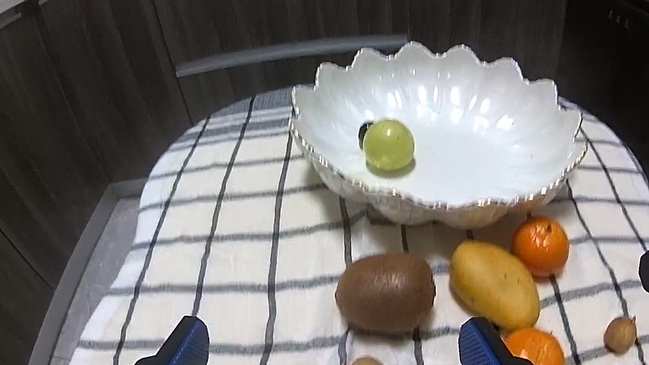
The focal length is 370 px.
Query: Any idea how wide the green round fruit at pixel 389,142 is? Roughly is fine. Say it as you would aloud.
Result: five centimetres
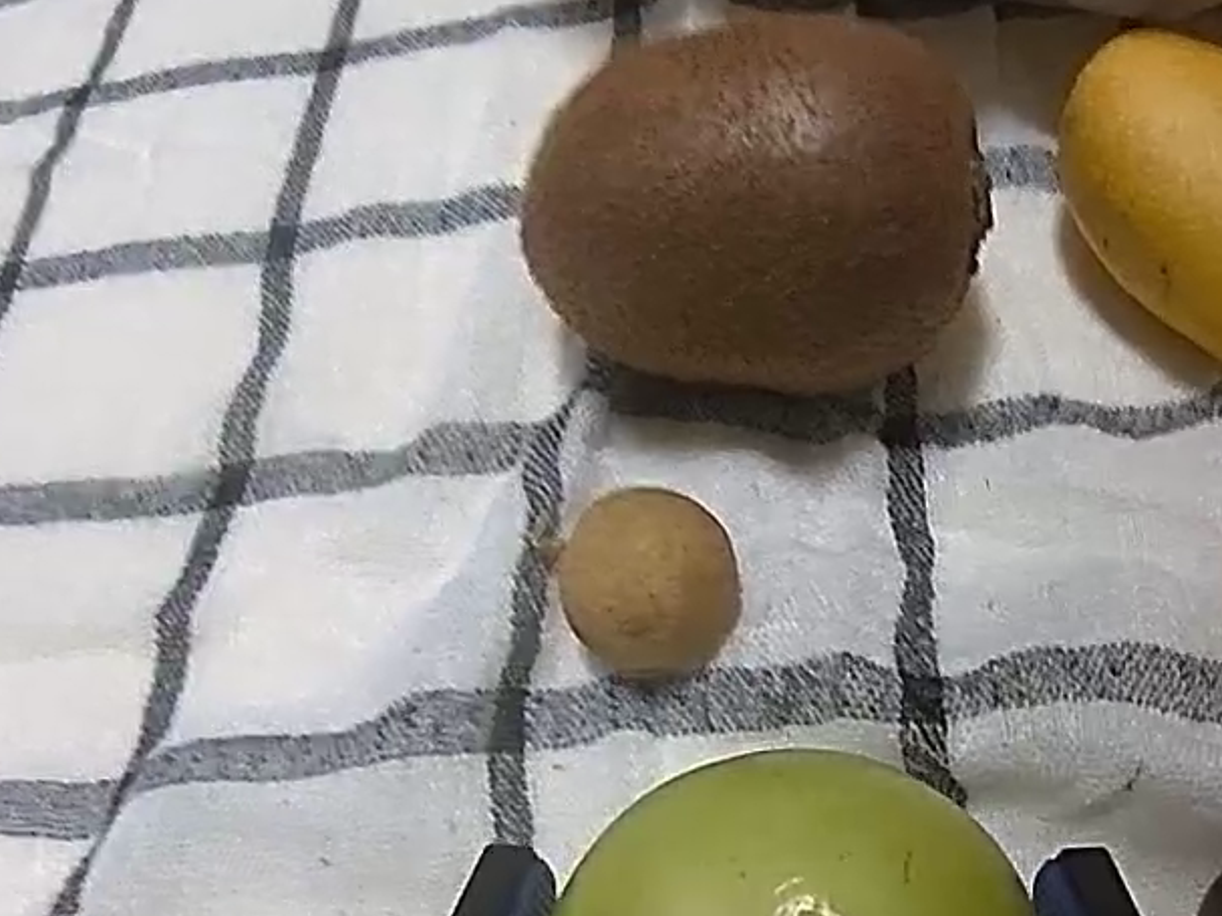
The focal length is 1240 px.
Query: Any idea how wide the kiwi at pixel 745,198 is? Roughly is fine. Say it as you would aloud.
Result: six centimetres
